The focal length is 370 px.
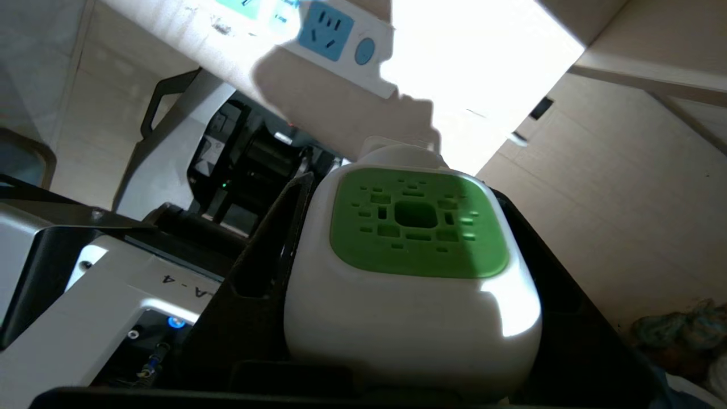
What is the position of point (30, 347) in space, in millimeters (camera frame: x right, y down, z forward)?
(-205, 88, 222)

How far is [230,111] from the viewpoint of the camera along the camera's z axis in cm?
87.3

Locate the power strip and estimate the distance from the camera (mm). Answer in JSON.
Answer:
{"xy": [335, 34], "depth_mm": 276}

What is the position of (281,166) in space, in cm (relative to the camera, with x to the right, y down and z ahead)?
(-21.2, -9.9, 94.7)

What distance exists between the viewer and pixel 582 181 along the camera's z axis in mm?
1205

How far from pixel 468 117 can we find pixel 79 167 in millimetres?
1318

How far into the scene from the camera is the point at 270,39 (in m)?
0.276

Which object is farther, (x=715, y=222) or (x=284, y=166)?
(x=715, y=222)

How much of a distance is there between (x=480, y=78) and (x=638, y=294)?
1.549 metres

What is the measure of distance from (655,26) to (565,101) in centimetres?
94.2

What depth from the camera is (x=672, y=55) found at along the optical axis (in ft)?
0.748

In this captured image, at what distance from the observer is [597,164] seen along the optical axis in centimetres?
117.6

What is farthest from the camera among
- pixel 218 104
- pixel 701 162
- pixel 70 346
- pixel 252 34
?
pixel 701 162

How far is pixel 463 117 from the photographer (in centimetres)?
33.6

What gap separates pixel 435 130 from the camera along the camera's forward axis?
1.120 feet

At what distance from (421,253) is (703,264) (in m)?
1.804

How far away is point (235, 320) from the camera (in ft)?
0.239

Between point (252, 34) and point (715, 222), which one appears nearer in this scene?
point (252, 34)
